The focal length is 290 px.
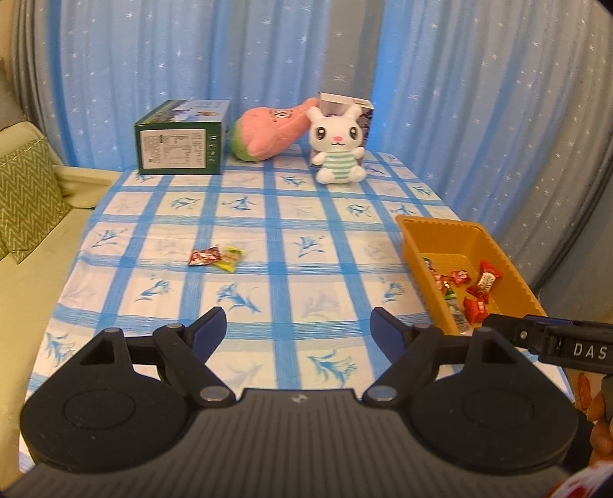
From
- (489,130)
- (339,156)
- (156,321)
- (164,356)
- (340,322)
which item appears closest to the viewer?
(164,356)

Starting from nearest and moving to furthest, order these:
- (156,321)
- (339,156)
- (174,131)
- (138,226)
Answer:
1. (156,321)
2. (138,226)
3. (174,131)
4. (339,156)

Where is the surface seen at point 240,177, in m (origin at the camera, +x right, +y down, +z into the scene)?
(-0.135, -0.149, 0.639)

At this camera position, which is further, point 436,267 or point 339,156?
point 339,156

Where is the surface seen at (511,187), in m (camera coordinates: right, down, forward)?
(0.881, -0.227, 0.930)

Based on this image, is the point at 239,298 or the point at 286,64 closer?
the point at 239,298

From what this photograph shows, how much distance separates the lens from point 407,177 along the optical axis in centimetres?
78.6

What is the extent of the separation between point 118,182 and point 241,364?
0.517 m

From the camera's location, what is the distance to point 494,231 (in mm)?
1076

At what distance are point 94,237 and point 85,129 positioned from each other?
96.0 cm

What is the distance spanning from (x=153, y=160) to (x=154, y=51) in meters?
0.537

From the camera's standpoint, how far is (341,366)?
1.057 ft

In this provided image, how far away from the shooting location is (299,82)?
0.852 metres

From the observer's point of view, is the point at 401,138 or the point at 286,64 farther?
the point at 401,138

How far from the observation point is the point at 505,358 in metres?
0.067

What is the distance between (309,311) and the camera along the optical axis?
385 mm

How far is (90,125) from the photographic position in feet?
3.110

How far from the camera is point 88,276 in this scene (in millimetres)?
354

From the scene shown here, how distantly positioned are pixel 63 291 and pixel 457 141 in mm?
1133

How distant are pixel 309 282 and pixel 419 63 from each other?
0.801 meters

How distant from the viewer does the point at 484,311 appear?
15.06 inches

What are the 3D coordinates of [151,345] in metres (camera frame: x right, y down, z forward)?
(-0.051, 0.035, 0.084)

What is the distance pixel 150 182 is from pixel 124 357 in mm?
603
